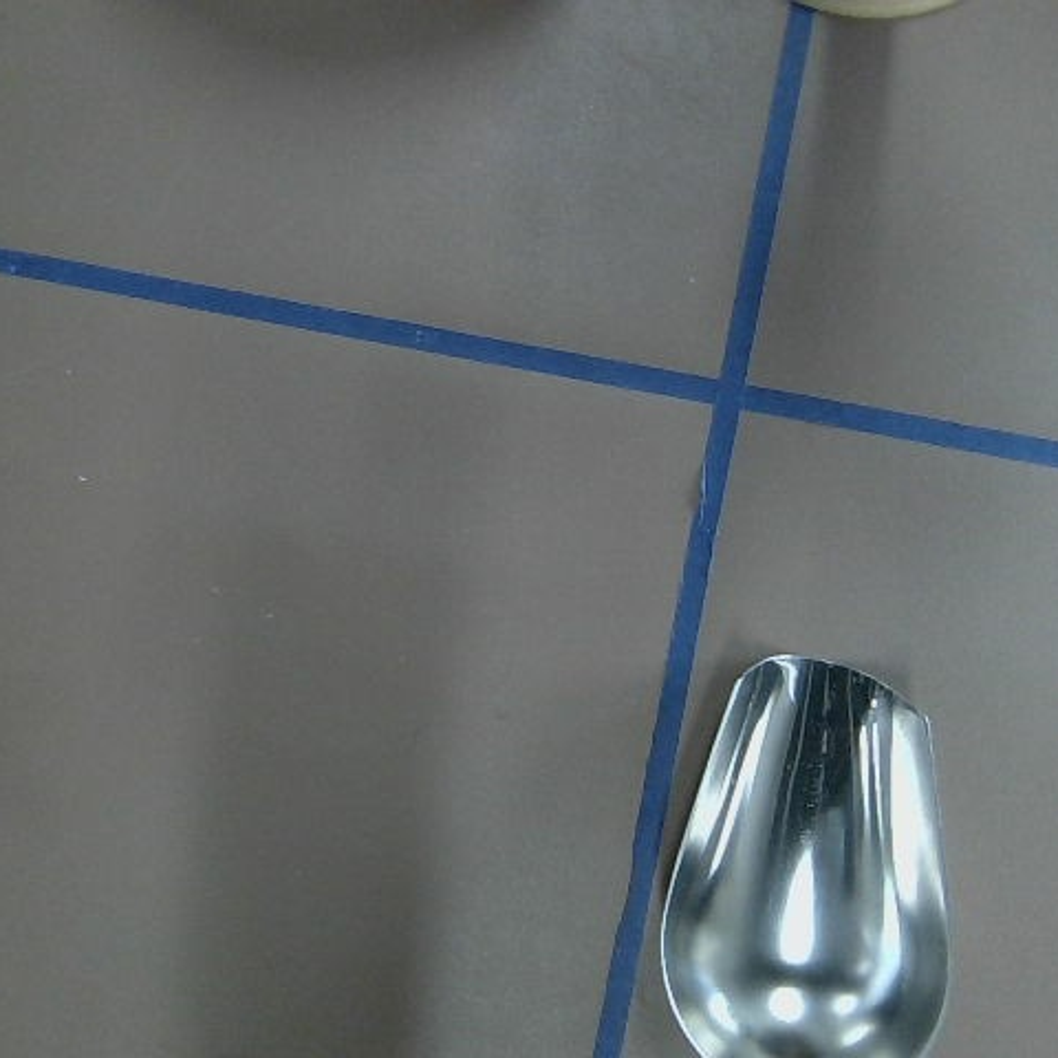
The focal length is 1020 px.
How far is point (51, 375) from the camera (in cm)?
40.3
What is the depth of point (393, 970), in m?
0.386
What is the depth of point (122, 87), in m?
0.410
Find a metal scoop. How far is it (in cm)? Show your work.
Location: (807, 904)
Edge pixels: (679, 857), (940, 857)
Size in the image = 940 − 679 = 261 px
Physical size ≈ 9.3 cm
Depth = focal length × physical size ÷ size in the image = 1020 × 9.3 ÷ 261 = 36.3 cm
